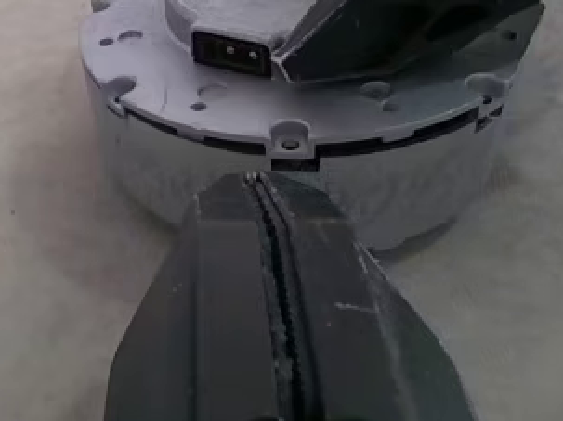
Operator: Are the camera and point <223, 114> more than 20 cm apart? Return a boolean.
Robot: False
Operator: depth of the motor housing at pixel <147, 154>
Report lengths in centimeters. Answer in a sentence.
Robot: As far as I can tell, the motor housing at pixel <147, 154> is 12.3 cm from the camera.
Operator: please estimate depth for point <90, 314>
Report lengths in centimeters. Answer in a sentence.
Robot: From the lens, point <90, 314> is about 12.0 cm away.
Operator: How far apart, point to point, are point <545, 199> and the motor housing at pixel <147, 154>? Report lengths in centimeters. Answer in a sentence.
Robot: The vector from point <545, 199> to the motor housing at pixel <147, 154> has a length of 7.1 cm.
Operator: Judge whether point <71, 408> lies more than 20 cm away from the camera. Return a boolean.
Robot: False
